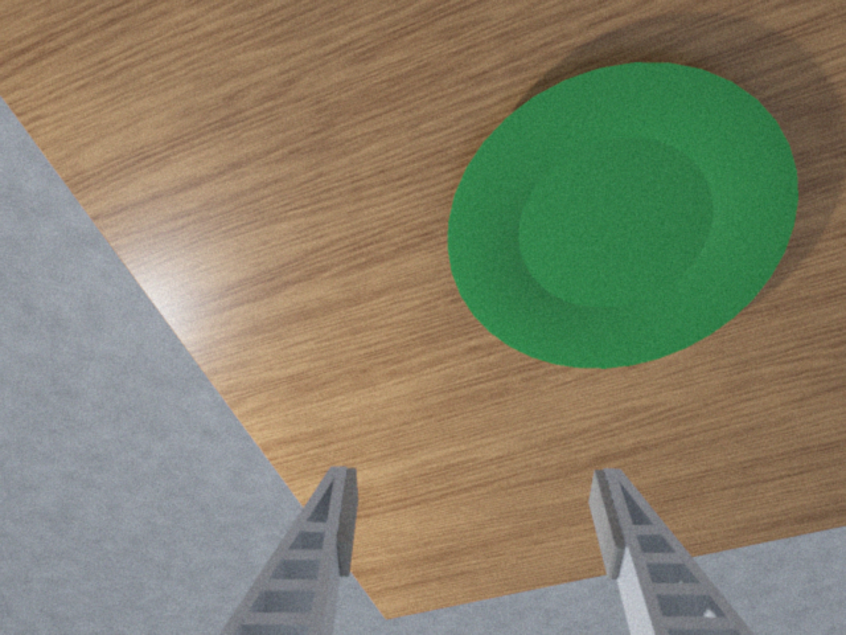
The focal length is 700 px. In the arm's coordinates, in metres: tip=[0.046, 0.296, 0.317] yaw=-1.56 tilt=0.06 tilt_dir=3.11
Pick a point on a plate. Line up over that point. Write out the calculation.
Plate: at (623, 214)
Spot straight below the gripper: (451, 92)
Gap right in the picture ≈ 0.101 m
Gap up in the picture ≈ -0.069 m
Picture right, in the arm's axes = (cos(yaw), sin(yaw)) = (cos(-1.56), sin(-1.56)) = (0.011, -1.000)
Picture up, in the arm's axes = (-sin(yaw), cos(yaw)) = (1.000, 0.011)
Move = gap right · picture right + gap up · picture up = 0.101 · (0.011, -1.000) + (-0.069) · (1.000, 0.011) = (-0.068, -0.102) m
New position = tip + move = (0.046, 0.296) + (-0.068, -0.102) = (-0.022, 0.194) m
Length of the move = √((-0.068)² + (-0.102)²) = 0.123 m
Lined up before the move (within 0.02 m)? 0.123 ≥ 0.02, so no
